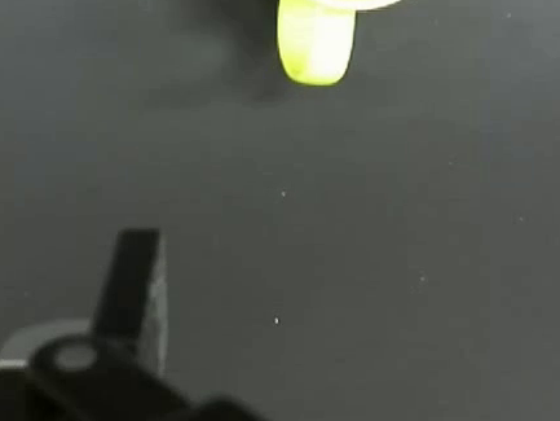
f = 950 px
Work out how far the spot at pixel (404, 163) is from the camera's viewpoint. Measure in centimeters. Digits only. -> 50
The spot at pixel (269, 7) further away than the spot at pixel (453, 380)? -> No
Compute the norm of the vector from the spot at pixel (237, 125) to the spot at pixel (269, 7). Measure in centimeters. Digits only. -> 6
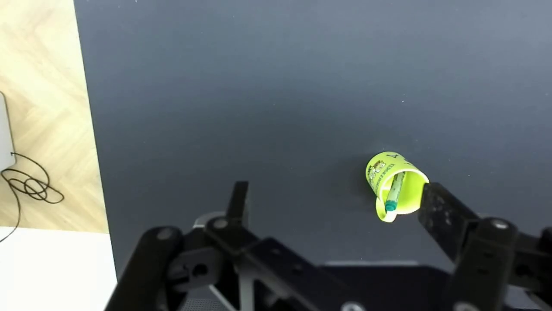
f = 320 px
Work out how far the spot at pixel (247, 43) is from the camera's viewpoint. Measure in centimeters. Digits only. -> 55
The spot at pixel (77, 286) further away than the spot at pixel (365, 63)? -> Yes
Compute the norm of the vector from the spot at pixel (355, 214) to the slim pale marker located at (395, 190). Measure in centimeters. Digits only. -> 13
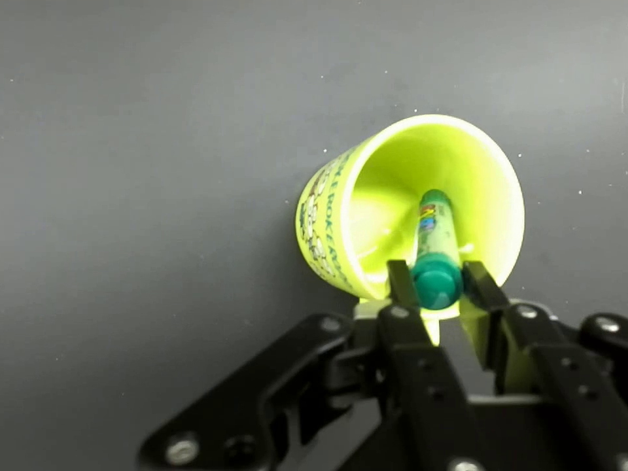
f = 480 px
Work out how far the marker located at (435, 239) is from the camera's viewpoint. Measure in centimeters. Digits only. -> 19
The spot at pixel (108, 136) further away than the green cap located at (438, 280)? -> Yes
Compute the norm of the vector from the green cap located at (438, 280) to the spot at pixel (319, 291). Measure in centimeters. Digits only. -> 13
